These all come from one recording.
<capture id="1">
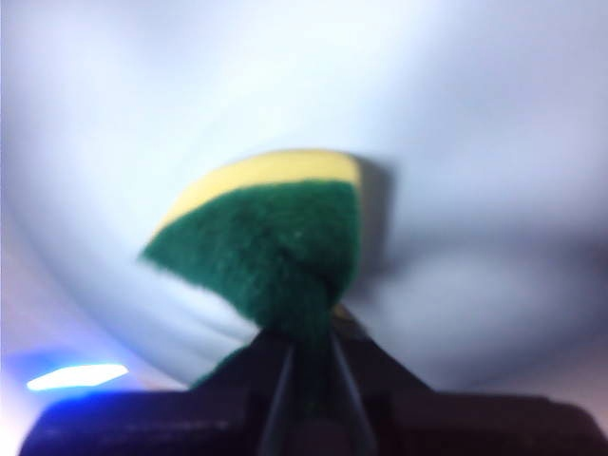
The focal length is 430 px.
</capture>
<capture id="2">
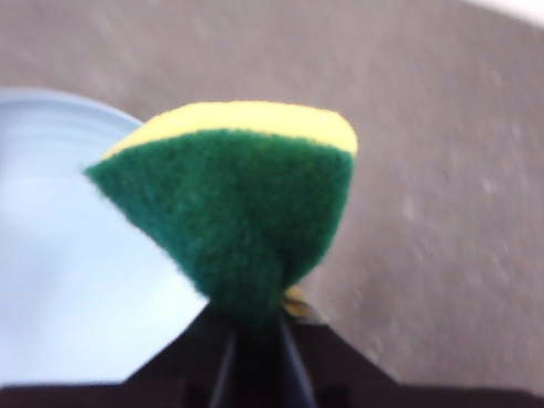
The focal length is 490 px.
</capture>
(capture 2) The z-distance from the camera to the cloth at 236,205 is one hundred four millimetres.
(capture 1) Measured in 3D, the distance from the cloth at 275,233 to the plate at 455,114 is sixty-five millimetres.
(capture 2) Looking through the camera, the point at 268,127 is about one hundred five millimetres away.
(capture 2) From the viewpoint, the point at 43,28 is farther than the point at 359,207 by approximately seventy-four millimetres.
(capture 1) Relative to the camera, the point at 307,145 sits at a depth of one hundred forty-two millimetres.
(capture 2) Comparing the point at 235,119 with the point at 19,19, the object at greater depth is the point at 19,19.
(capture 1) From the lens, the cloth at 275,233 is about one hundred thirty-four millimetres away.
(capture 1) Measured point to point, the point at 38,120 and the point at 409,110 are one hundred twenty-two millimetres apart.
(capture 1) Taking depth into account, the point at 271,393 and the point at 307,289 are fifty-one millimetres apart.
